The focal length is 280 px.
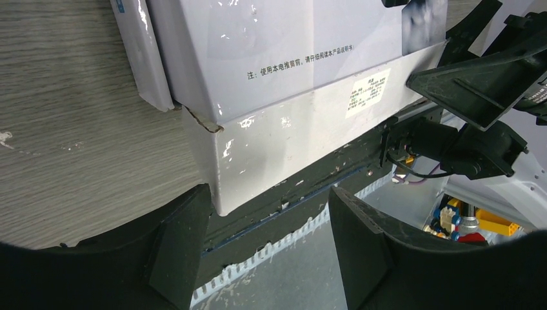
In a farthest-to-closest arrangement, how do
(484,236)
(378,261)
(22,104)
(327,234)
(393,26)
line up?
1. (484,236)
2. (327,234)
3. (393,26)
4. (22,104)
5. (378,261)

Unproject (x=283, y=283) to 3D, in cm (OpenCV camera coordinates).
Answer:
(1.5, 19.4, 42.1)

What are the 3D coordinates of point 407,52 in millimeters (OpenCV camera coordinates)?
(109, -84, 225)

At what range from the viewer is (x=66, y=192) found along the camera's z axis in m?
0.194

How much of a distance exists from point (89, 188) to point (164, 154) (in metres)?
0.059

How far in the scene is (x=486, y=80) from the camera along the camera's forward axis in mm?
238

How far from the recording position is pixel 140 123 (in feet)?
0.682

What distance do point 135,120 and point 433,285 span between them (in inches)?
8.18

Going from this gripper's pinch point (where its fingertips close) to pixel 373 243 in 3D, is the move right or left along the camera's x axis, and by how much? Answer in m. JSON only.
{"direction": "right", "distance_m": 0.032}

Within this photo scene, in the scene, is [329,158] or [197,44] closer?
[197,44]

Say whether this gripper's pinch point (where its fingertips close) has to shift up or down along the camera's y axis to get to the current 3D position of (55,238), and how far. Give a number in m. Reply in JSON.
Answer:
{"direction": "down", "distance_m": 0.042}

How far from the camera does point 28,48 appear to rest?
0.509 feet

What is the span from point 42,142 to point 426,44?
300mm

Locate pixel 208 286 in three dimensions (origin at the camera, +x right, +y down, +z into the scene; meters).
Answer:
(-0.075, 0.150, 0.318)

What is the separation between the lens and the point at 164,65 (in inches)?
5.66

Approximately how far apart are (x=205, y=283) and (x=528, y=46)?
1.228ft

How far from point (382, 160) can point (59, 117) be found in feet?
1.424

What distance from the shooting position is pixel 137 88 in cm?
19.8

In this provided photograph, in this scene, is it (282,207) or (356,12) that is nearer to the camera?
(356,12)

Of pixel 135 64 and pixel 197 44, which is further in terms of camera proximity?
pixel 135 64

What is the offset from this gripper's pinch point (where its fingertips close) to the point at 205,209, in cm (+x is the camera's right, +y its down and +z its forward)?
(-3.0, 0.8, -1.4)

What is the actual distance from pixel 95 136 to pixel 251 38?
5.35 inches

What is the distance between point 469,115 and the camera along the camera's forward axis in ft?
0.845

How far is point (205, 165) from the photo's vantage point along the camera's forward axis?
0.150 meters

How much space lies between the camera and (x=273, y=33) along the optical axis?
0.449 ft

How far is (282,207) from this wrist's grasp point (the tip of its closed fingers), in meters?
0.211

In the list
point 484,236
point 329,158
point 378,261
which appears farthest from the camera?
point 484,236
